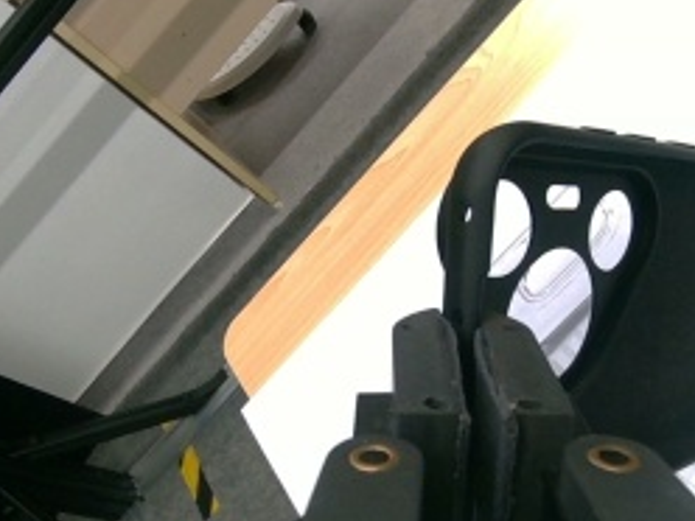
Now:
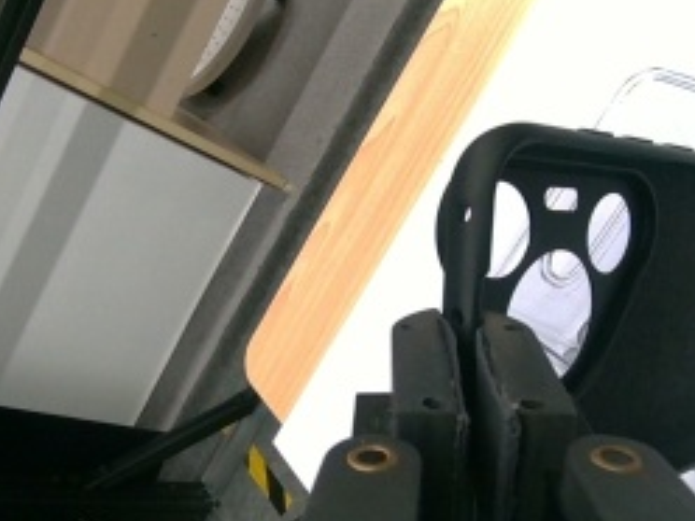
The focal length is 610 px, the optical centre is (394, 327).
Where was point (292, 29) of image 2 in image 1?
[313, 60]
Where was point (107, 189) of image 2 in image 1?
[104, 167]
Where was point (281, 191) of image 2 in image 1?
[271, 207]
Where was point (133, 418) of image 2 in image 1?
[75, 396]
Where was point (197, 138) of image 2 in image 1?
[202, 139]
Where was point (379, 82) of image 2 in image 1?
[385, 126]
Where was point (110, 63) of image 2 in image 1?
[136, 51]
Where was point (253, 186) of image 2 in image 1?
[245, 196]
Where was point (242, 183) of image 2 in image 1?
[235, 191]
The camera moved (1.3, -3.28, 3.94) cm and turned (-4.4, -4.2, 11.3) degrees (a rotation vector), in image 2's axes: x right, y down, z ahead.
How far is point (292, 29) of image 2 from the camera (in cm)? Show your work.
Same point in image 1: (313, 60)
Lens distortion: small
Corrected for the turn = (313, 60) rotated by (4.4, 4.2, -11.3) degrees = (299, 23)
Parallax in x = 299 - 292 = 7 px, too small to triangulate
Depth ≈ 163.8 cm
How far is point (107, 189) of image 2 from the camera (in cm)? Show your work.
Same point in image 1: (104, 167)
Lens distortion: small
Corrected for the turn = (104, 167) rotated by (4.4, 4.2, -11.3) degrees = (122, 178)
Parallax in x = 122 - 107 = 15 px
Pixels from centre = 122 - 394 = -272 px
Depth = (focal length · move right - pixels from centre · move ahead) / parallax = (610 · 1.3 - (-272) · 3.94) / 15 = (793 - (-1071.68)) / 15 = 1864.68 / 15 = 124.3 cm
